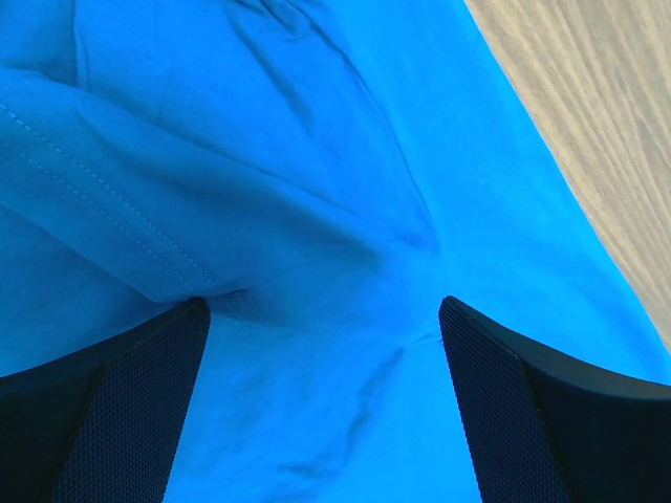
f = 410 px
pixel column 523, row 101 / pixel column 169, row 367 distance (cm):
20.0
pixel column 88, row 330 observed depth (cm):
14.1
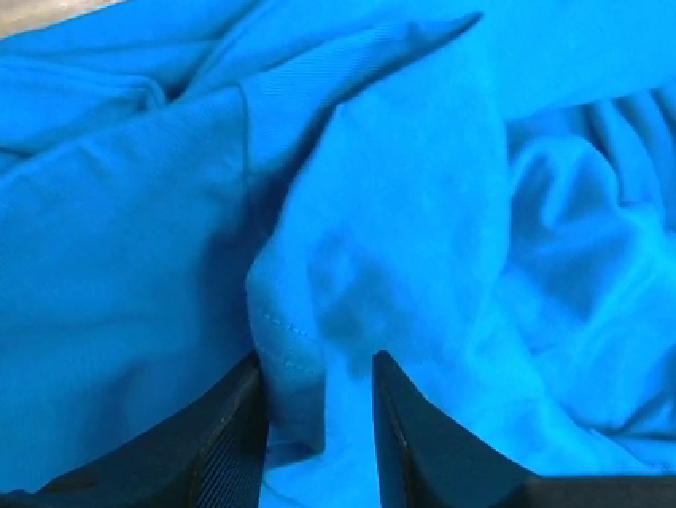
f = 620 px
pixel column 668, row 218 / pixel column 536, row 249 distance (cm):
9.7
pixel column 536, row 249 observed depth (cm):
18.8
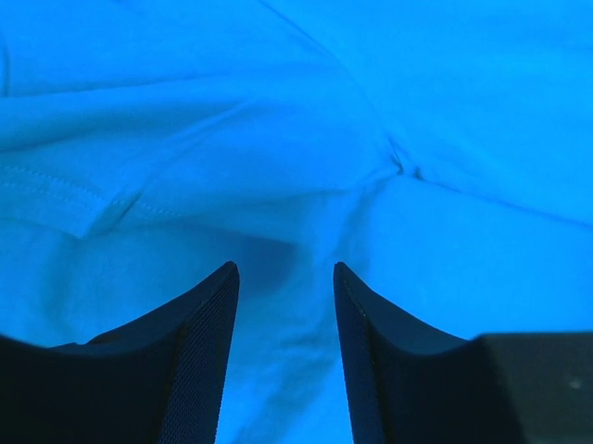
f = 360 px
pixel column 347, row 273 / pixel column 20, row 192 distance (cm):
13.2
pixel column 416, row 322 observed depth (cm):
8.7
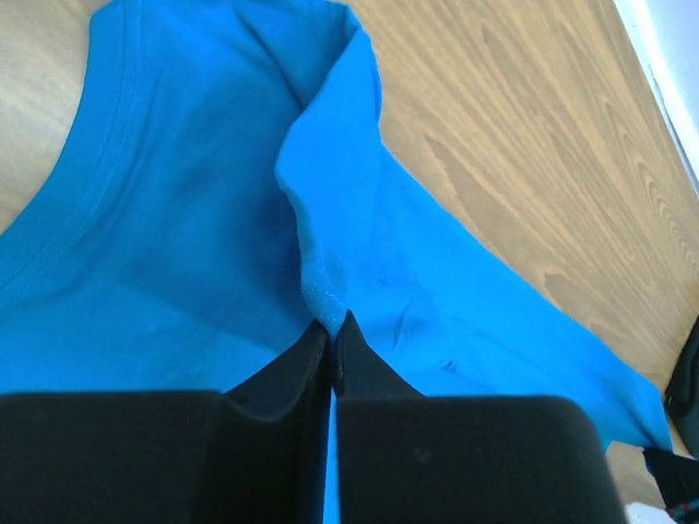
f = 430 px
pixel column 608, row 176 / pixel column 272, row 35 distance (cm):
36.3
pixel column 608, row 176 observed depth (cm):
42.8
